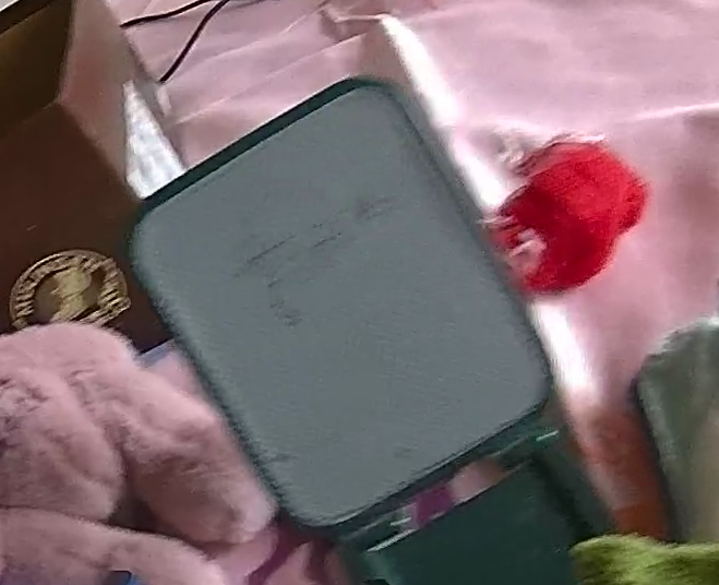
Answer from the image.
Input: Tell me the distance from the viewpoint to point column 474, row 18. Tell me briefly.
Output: 41.0 cm from the camera.
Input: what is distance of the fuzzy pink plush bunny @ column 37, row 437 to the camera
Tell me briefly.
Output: I'd say 21.9 cm.
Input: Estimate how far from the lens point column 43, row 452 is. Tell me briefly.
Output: 21.7 cm, roughly.
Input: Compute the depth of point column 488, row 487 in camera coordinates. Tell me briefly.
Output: The camera is 22.4 cm from point column 488, row 487.
